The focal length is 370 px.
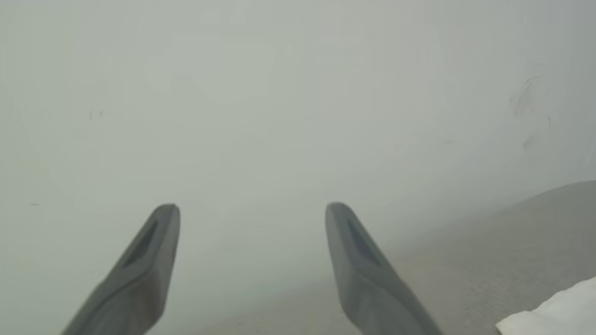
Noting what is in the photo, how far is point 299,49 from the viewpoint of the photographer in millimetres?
536

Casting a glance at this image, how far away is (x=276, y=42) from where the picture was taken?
1.709ft

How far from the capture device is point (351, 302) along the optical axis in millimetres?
84

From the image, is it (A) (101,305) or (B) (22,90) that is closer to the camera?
(A) (101,305)

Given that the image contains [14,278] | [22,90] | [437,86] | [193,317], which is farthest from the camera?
[437,86]

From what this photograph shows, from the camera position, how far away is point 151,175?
1.624 feet

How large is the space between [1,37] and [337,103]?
1.452 ft

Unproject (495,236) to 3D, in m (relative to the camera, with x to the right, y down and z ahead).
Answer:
(0.250, 0.089, 0.488)

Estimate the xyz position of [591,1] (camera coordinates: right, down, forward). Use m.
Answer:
(0.544, -0.308, 0.729)

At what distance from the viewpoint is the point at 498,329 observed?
0.33 meters

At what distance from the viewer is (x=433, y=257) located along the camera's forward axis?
460 mm

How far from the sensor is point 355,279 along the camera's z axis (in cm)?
8.2

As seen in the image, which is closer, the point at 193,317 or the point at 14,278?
the point at 14,278

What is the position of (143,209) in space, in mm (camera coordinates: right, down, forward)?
(-220, 59, 502)

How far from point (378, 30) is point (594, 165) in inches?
24.47

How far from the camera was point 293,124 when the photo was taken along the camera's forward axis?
0.56 m

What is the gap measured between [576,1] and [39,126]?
2.982ft

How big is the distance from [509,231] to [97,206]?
0.55m

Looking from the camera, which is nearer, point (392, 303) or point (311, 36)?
point (392, 303)

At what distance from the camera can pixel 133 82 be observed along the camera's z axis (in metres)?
0.46

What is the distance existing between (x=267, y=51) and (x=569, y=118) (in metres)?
0.64

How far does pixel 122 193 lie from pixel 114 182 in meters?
0.02

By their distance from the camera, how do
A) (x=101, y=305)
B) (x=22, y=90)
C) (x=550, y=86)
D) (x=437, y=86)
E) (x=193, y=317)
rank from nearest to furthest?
1. (x=101, y=305)
2. (x=22, y=90)
3. (x=193, y=317)
4. (x=437, y=86)
5. (x=550, y=86)
